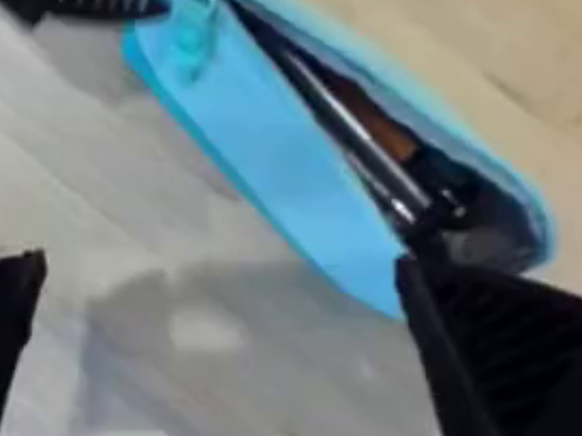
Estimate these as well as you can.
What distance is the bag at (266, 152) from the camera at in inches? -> About 13.5 inches
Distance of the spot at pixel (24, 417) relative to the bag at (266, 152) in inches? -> About 7.4 inches
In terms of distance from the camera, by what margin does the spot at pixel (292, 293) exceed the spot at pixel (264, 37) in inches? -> About 2.5 inches
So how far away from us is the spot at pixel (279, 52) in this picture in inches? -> About 14.1 inches
